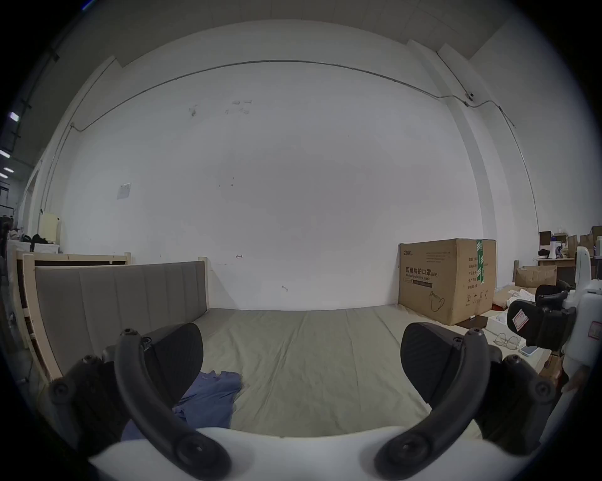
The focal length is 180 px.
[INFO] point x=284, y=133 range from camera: 4.4 feet
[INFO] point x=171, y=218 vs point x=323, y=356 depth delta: 2.0 feet
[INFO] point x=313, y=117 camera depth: 4.5 feet
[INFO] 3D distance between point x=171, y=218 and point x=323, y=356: 4.8 feet
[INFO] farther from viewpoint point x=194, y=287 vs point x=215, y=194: point x=215, y=194
